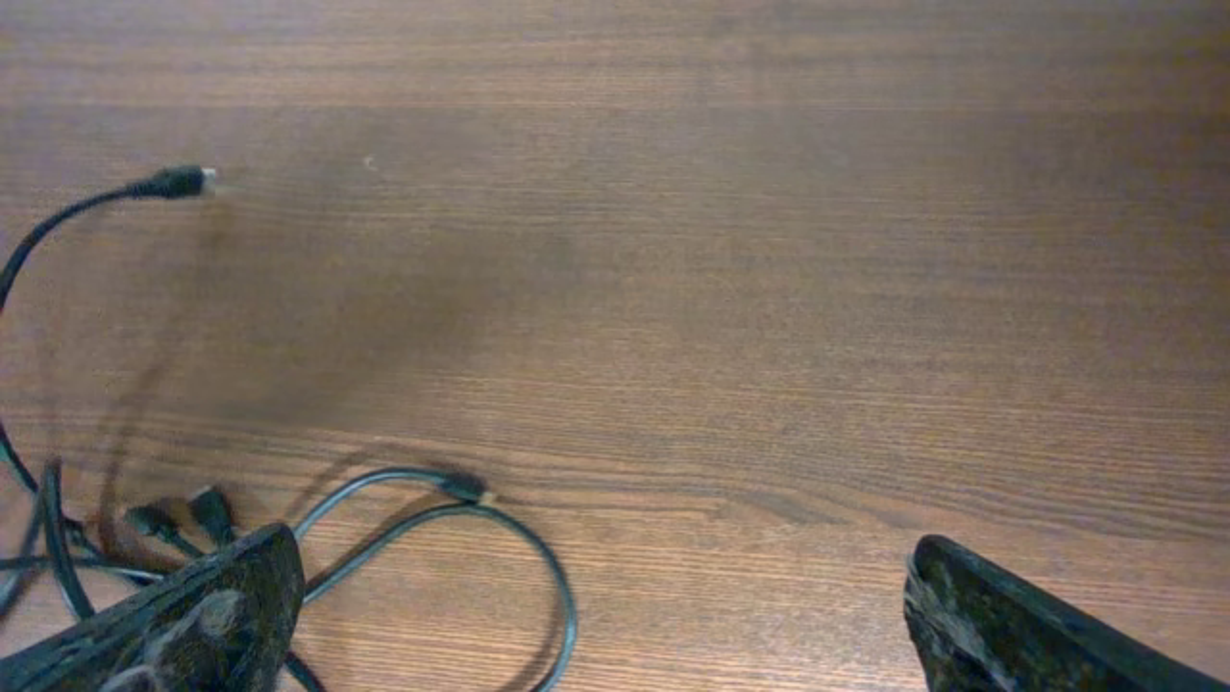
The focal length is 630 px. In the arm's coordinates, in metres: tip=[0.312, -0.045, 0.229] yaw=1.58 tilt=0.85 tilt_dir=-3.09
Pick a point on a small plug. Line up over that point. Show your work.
Small plug: at (212, 510)
Where the gripper would land: (632, 607)
Offset right in the picture ≈ -0.233 m
Offset up in the picture ≈ 0.046 m
Picture right, in the arm's axes = (cos(yaw), sin(yaw)) = (cos(1.58), sin(1.58)) = (-0.009, 1.000)
Picture up, in the arm's axes = (-sin(yaw), cos(yaw)) = (-1.000, -0.009)
Move = offset right × picture right + offset up × picture up = -0.233 × (-0.009, 1.000) + 0.046 × (-1.000, -0.009) = (-0.044, -0.233) m
Target = tip + move = (0.312, -0.045) + (-0.044, -0.233) = (0.268, -0.278) m
Length of the move = √((-0.044)² + (-0.233)²) = 0.237 m
Lined up before moving (within 0.02 m)? 0.237 ≥ 0.02, so no
